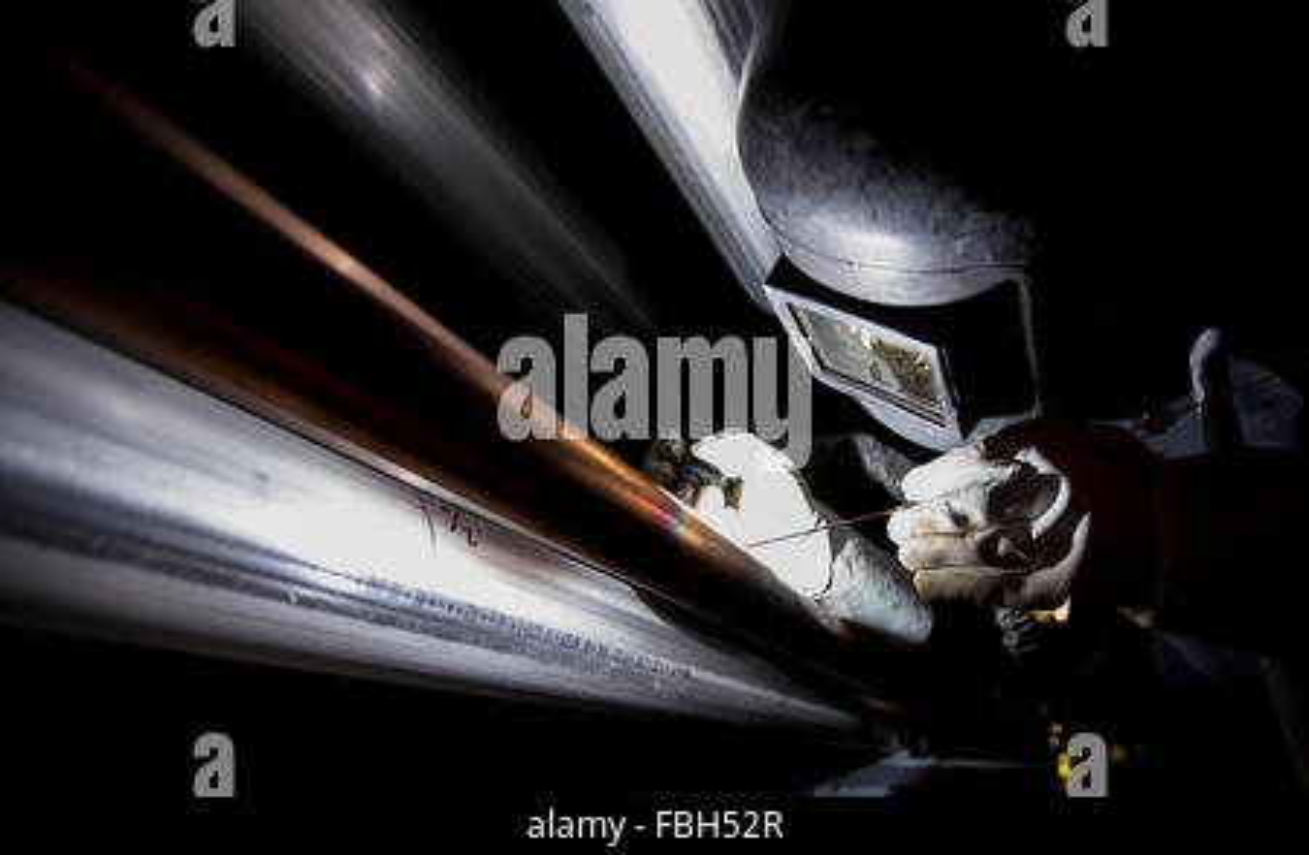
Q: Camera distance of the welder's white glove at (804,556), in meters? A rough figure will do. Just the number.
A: 0.71
